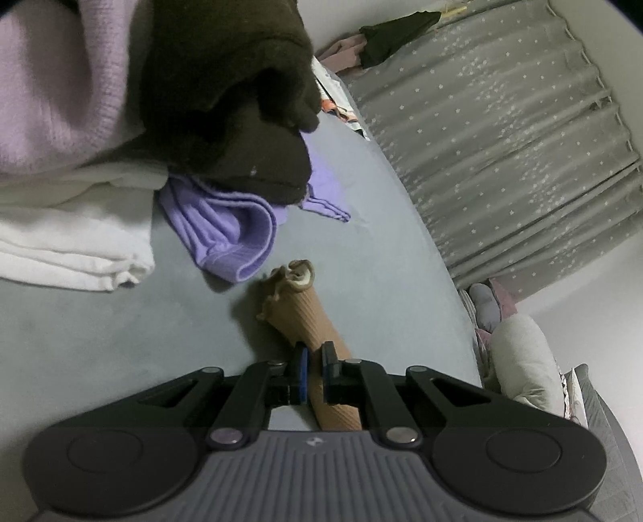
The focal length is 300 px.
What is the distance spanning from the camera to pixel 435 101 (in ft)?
6.23

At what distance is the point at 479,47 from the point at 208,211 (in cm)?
270.1

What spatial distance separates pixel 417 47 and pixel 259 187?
254.6 cm

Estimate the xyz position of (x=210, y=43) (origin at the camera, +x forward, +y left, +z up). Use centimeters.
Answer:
(6.5, 3.1, 7.0)

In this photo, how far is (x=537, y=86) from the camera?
59.59 inches

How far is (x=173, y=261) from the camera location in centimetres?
14.7

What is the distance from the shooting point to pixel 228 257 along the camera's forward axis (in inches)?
6.62

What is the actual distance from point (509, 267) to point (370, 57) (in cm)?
200.1

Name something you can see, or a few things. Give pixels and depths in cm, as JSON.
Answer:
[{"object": "grey starred curtain", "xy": [502, 141], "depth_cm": 180.8}]

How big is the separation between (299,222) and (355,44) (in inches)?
86.57

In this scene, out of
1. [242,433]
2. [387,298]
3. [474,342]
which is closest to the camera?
[242,433]

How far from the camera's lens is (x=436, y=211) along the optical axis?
219.2 centimetres

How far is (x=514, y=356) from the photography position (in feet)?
3.01

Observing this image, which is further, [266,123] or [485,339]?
[485,339]

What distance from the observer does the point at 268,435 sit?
62 millimetres

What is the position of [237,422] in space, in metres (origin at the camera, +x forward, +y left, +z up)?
(0.066, 0.019, -0.036)

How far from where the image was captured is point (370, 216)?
53.5cm

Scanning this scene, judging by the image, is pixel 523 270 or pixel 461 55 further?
pixel 523 270
